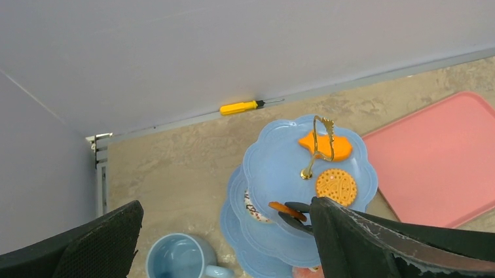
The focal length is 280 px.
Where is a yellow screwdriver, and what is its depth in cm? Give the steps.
Position in the image: (239, 107)
Edges: (220, 111), (281, 98)
Size in pixels = √((281 − 220)² + (111 − 98)²) = 62 px
Actual size ≈ 14.1 cm
Depth = focal length × actual size / size in pixels = 280 × 14.1 / 62 = 63.7 cm
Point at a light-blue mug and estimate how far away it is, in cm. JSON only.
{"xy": [182, 269], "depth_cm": 48.2}
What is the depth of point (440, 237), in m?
0.16
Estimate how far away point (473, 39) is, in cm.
61.7
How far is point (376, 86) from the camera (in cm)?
62.5
